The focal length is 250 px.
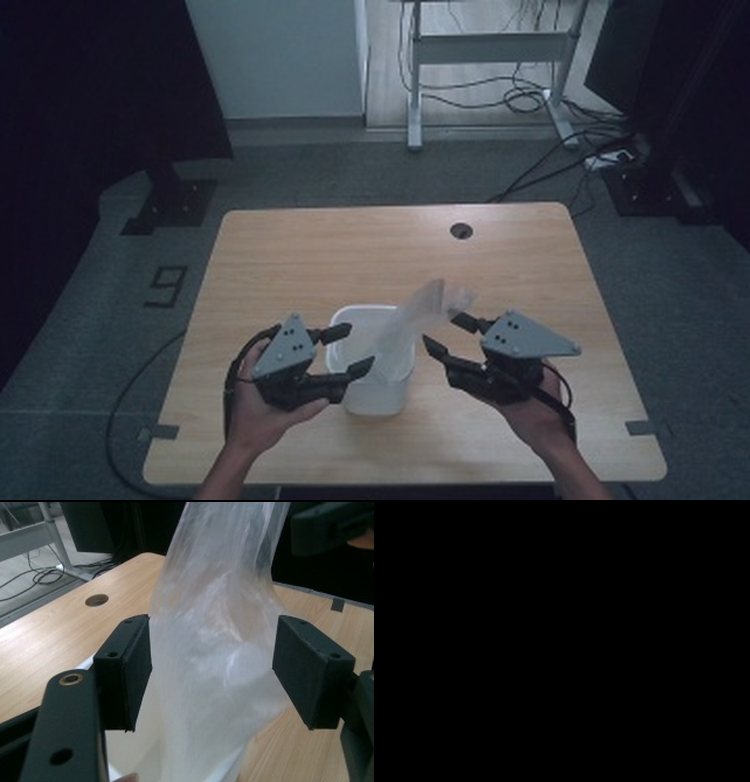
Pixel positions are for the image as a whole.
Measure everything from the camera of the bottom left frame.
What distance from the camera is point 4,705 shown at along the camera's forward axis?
359 mm

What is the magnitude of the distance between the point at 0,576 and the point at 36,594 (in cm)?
52.9

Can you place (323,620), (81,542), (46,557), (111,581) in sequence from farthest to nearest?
(46,557) → (81,542) → (111,581) → (323,620)

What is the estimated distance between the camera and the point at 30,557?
7.361ft

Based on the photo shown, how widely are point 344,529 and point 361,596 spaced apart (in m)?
1.228

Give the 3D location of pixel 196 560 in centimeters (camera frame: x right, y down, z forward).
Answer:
(0.5, -4.3, 13.3)

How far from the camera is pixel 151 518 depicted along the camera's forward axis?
1.521m

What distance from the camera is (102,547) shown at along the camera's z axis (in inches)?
75.12

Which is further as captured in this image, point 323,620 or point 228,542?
point 323,620

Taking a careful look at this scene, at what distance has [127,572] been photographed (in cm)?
64.4

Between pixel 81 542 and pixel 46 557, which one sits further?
pixel 46 557

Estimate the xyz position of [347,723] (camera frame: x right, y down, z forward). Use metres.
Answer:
(0.046, 0.023, 0.070)

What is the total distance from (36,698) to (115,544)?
169.4cm

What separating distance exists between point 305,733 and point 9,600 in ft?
6.800

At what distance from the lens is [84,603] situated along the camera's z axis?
1.793 ft

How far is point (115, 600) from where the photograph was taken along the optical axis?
21.57 inches

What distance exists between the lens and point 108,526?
5.730 ft
